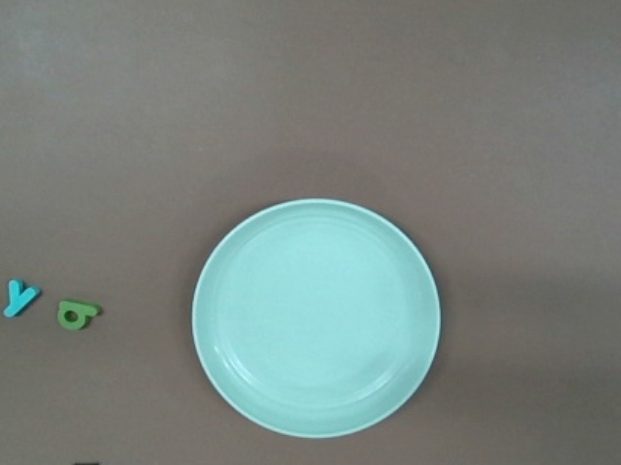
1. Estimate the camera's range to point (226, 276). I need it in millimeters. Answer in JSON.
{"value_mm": 478}
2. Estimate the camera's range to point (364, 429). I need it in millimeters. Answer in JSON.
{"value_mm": 504}
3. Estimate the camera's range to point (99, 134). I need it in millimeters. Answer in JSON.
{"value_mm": 477}
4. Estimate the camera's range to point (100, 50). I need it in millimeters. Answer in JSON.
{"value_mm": 468}
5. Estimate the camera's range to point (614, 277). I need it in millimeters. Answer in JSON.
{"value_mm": 478}
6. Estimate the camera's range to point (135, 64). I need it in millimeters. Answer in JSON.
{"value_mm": 468}
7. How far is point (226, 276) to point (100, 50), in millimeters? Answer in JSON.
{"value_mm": 202}
